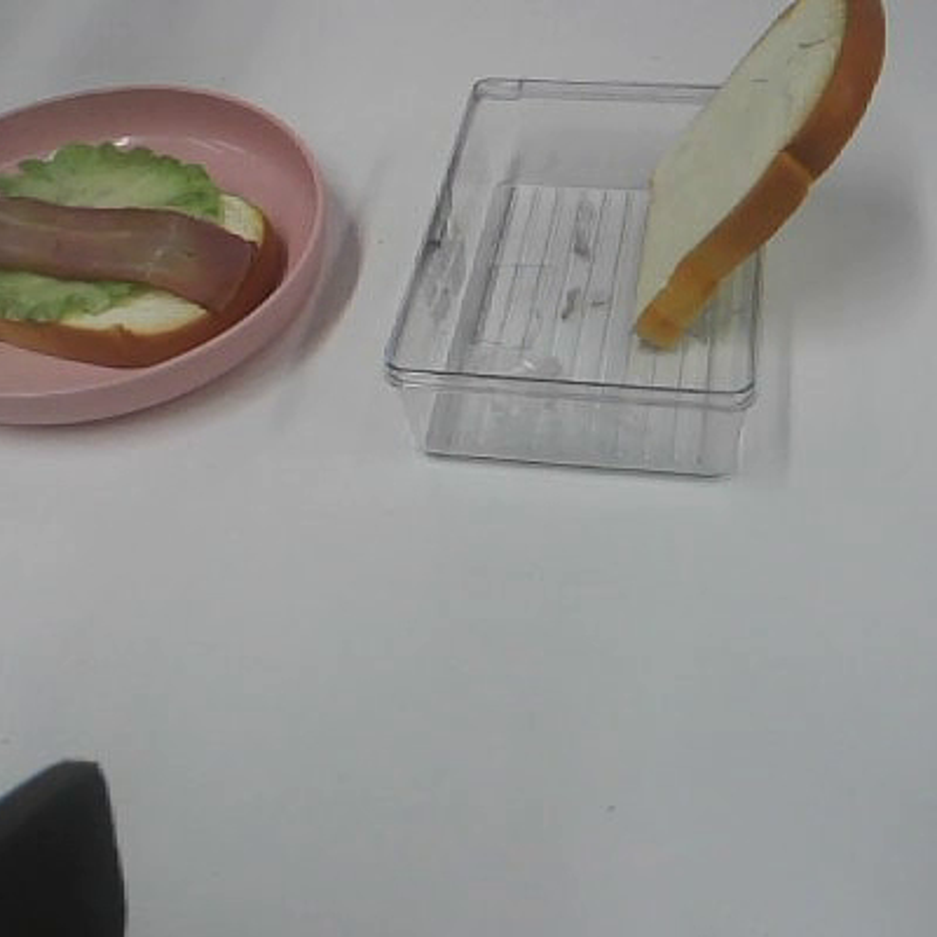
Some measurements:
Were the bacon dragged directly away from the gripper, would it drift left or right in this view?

left

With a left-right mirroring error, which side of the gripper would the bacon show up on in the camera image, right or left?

right

